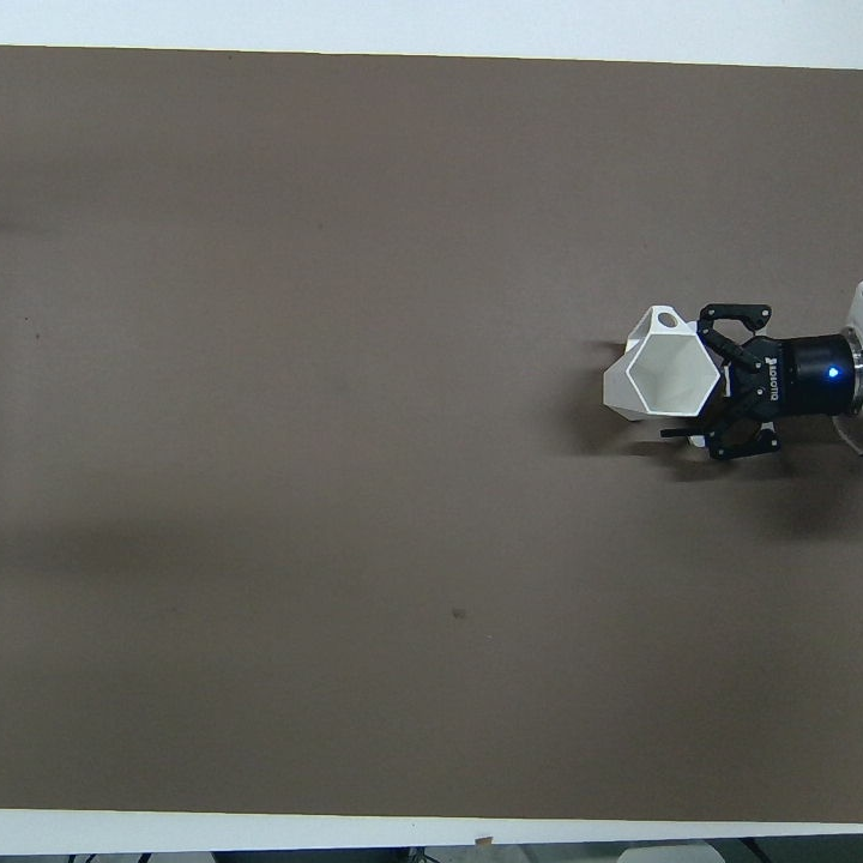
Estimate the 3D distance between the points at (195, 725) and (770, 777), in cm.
57.9
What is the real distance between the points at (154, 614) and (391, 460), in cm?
29.1
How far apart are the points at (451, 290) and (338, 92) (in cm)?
24.8
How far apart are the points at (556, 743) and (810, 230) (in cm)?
60.6
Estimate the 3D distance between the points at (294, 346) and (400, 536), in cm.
22.7
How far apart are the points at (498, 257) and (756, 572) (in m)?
0.423
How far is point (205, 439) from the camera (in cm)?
85.0
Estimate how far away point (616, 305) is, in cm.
86.3
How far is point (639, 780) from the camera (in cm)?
82.0
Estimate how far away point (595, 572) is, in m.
0.843
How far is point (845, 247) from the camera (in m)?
0.876
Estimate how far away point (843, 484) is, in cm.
84.8
